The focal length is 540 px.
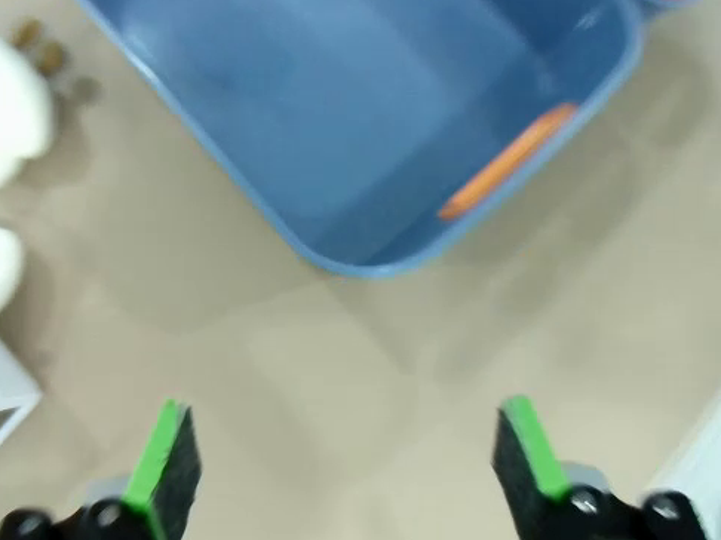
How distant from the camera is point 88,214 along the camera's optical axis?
0.891 ft

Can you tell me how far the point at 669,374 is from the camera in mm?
315

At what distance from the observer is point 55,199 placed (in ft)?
0.883

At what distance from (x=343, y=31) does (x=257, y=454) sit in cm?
24.5

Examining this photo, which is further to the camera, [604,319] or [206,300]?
[604,319]

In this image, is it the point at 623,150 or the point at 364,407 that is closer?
the point at 364,407

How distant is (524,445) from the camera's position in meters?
0.115

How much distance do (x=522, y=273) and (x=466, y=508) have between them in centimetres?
14.1

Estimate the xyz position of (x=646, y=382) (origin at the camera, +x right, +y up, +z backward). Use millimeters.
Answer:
(187, -73, -312)

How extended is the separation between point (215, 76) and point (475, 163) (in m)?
0.155

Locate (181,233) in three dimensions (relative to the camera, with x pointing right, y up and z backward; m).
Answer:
(-0.096, 0.020, -0.278)

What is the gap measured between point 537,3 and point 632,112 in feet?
0.353

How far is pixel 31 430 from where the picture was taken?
0.258 m

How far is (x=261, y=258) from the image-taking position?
11.15 inches

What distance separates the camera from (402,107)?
295 mm

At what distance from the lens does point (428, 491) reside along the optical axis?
11.37 inches

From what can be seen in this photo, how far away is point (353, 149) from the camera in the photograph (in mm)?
290

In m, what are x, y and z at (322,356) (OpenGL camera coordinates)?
(-0.020, -0.046, -0.285)

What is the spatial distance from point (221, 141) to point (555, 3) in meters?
0.199

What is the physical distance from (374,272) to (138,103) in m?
0.183
